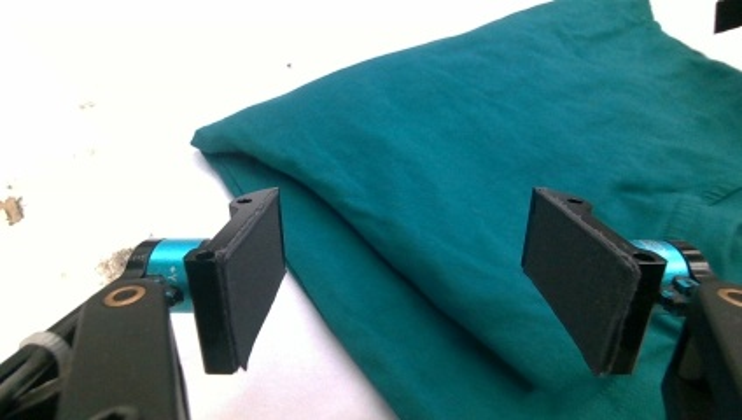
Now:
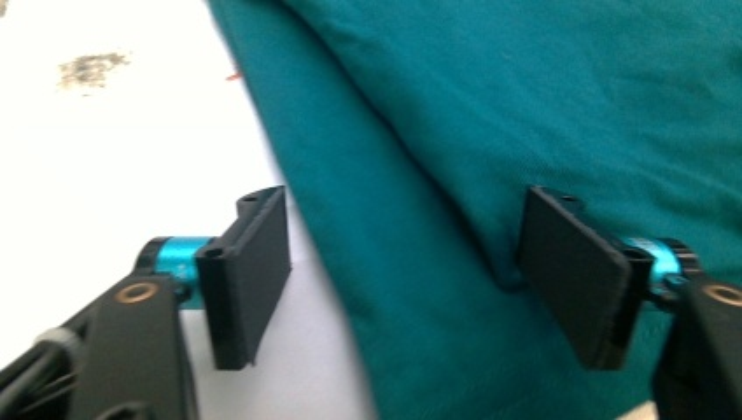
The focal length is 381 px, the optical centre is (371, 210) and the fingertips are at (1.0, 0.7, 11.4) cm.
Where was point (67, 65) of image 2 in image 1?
[108, 263]
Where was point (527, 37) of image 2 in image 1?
[484, 188]
